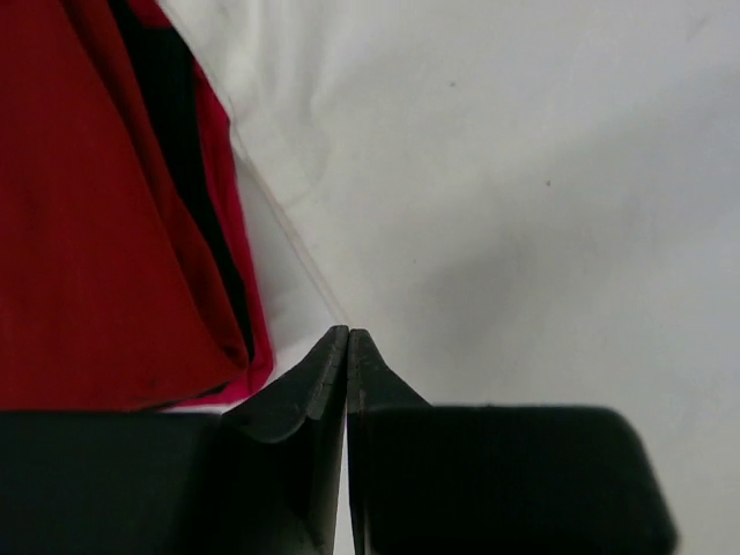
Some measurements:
Seen from the camera, point <353, 371> lies at a depth of 10.4 cm.
Measured point to point, point <374, 385> and point <569, 378> are 16.3 cm apart.
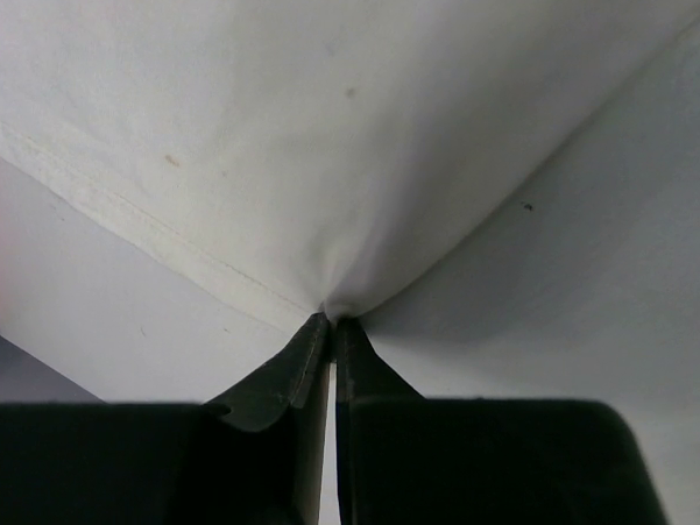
Seen from the camera, point <262, 246> lies at a depth of 13.8 cm.
Measured point to point, point <588, 352> and point <131, 368> are 25.3 cm apart.
